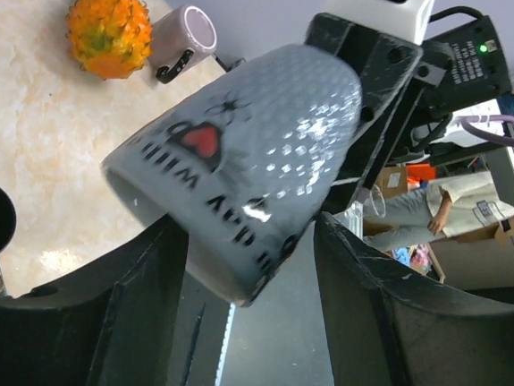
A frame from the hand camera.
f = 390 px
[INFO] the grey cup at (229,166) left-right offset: 0.6 cm left
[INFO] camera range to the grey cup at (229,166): 11.9 cm
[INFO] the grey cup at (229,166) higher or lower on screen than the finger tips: higher
